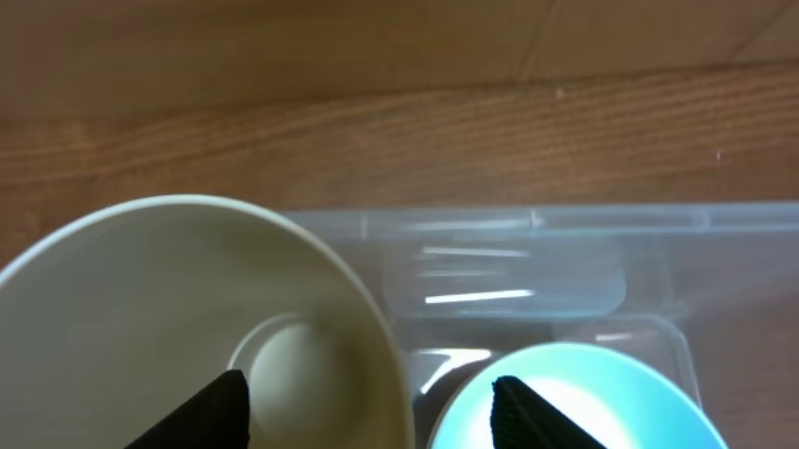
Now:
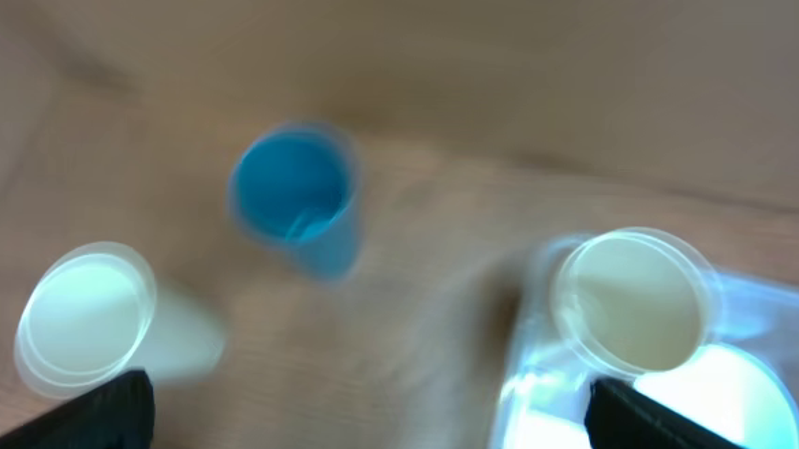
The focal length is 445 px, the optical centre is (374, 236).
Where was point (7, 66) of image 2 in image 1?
out of view
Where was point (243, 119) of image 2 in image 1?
out of view
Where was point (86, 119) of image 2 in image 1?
out of view
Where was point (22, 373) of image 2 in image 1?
out of view
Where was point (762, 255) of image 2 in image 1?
[625, 151]
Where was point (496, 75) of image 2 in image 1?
out of view
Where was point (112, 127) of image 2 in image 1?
out of view
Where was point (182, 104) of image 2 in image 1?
out of view
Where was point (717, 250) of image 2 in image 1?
[560, 161]
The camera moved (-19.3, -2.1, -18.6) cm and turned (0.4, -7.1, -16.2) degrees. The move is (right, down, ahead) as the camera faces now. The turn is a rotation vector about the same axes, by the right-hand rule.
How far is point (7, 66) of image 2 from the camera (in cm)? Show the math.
In image 1: out of view, so can't triangulate
Estimated depth ≈ 50.3 cm
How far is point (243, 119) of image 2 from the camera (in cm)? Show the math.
In image 1: out of view, so can't triangulate
Estimated depth ≈ 54.4 cm
